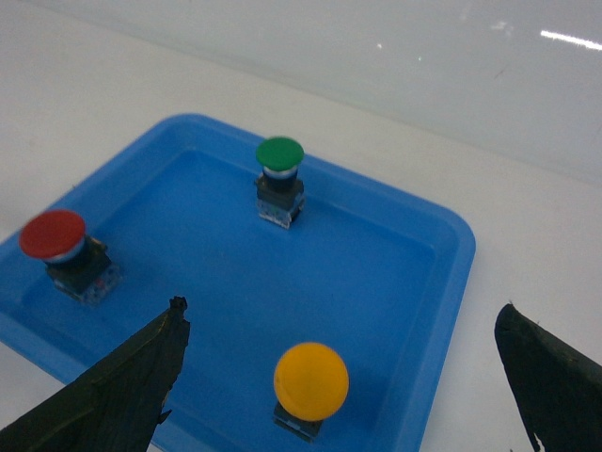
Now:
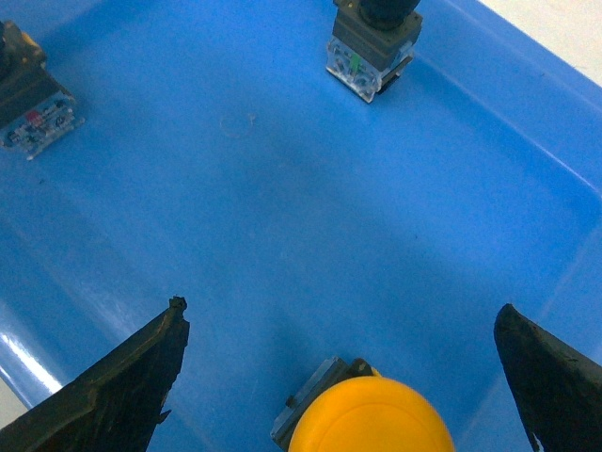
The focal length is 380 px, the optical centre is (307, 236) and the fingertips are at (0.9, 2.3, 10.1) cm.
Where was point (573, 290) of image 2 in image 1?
[428, 298]
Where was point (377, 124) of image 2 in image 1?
[296, 238]
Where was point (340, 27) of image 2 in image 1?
[260, 194]
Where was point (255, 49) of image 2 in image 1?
[216, 217]
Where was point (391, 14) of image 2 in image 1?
[285, 184]
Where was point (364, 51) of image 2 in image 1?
[276, 203]
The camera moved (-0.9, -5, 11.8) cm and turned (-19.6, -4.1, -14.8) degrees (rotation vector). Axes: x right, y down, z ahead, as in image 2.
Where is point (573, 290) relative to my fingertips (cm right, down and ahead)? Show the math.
Same point in image 1: (428, 298)
Lens distortion: small
With the camera's turn undone = (428, 298) rotated by (19.6, 4.1, 14.8) degrees = (454, 201)
Disparity in x = 454 - 573 = -119 px
Pixels from centre = 454 - 307 = 147 px
Depth = (focal length * move right - pixels from centre * move ahead) / disparity = (380 * (-0.9) - 147 * 11.8) / (-119) = (-342 - 1734.6) / (-119) = -2076.6 / (-119) = 17.5 cm
Right of the camera = (x - centre x) * depth / focal length = (573 - 307) * 17.5 / 380 = 12.2 cm
Down from the camera = (y - centre y) * depth / focal length = (290 - 236) * 17.5 / 380 = 2.5 cm
Offset = (right, down, depth) - fingertips = (12.2, 2.5, 17.5) - (0.9, 2.3, 10.1) = (11.3, 0.2, 7.4) cm
Between the fingers? no
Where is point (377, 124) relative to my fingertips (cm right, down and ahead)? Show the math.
Same point in image 1: (296, 238)
Lens distortion: small
With the camera's turn undone = (296, 238) rotated by (19.6, 4.1, 14.8) degrees = (341, 105)
Disparity in x = 341 - 377 = -36 px
Pixels from centre = 341 - 307 = 34 px
Depth = (focal length * move right - pixels from centre * move ahead) / disparity = (380 * (-0.9) - 34 * 11.8) / (-36) = (-342 - 401.2) / (-36) = -743.2 / (-36) = 20.6 cm
Right of the camera = (x - centre x) * depth / focal length = (377 - 307) * 20.6 / 380 = 3.8 cm
Down from the camera = (y - centre y) * depth / focal length = (124 - 236) * 20.6 / 380 = -6.1 cm
Offset = (right, down, depth) - fingertips = (3.8, -6.1, 20.6) - (0.9, 2.3, 10.1) = (2.9, -8.4, 10.5) cm
Between the fingers? no
